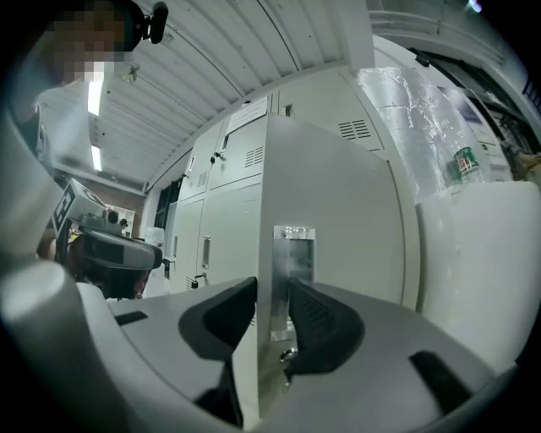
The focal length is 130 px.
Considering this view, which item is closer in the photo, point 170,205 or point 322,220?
point 322,220

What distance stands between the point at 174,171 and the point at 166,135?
88.8 centimetres

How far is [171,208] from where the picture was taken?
264.6cm

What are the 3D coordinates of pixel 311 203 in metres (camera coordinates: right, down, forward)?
(0.040, -0.013, 0.127)

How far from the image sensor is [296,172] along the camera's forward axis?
0.422ft

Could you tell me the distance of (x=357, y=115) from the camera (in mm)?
243

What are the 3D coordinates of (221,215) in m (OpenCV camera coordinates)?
(-0.163, -0.004, 0.395)

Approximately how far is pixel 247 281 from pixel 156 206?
15.113 ft

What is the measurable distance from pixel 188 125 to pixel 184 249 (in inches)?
87.26

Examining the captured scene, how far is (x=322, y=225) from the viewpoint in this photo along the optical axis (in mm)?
125

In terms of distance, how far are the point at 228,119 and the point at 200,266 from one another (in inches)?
27.31

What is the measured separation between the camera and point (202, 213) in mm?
456

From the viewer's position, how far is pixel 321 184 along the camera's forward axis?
13.2 centimetres

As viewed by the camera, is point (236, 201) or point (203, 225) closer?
point (236, 201)

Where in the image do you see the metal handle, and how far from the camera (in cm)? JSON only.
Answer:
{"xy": [292, 271], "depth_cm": 11.2}

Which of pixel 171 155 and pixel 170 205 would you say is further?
pixel 170 205

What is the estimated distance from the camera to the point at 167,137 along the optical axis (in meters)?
1.743

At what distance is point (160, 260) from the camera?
10.9cm
